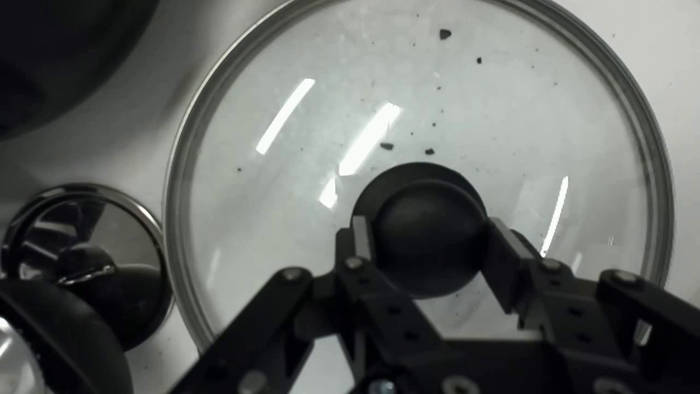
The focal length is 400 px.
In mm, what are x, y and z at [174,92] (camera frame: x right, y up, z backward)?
(-96, 57, -217)

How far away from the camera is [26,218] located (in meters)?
0.22

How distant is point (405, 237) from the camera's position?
0.489 ft

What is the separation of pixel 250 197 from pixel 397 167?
0.09 metres

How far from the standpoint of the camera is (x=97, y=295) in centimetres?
22.2

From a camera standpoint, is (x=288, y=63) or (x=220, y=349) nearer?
(x=220, y=349)

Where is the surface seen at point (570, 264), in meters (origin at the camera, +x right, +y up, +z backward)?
(0.110, -0.033, -0.202)

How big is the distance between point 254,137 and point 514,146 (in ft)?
0.44

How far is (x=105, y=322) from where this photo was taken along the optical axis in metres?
0.22

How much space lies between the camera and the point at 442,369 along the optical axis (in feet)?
0.25

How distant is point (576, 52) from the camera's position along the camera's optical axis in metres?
0.20

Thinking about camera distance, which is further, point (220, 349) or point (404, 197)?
point (404, 197)

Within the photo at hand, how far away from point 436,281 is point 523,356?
0.06 meters

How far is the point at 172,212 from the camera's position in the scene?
21.2cm

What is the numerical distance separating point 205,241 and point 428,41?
15.6cm

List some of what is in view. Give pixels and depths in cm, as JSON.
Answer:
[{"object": "pot", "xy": [60, 61], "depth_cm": 17.7}]

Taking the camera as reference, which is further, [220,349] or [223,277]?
[223,277]

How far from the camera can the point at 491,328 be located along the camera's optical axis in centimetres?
20.5
